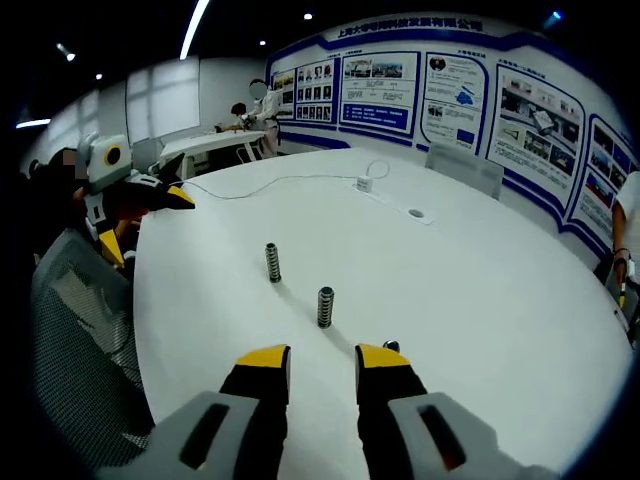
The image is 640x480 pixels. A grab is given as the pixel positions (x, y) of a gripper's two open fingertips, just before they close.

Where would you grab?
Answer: [[267, 273], [279, 255]]

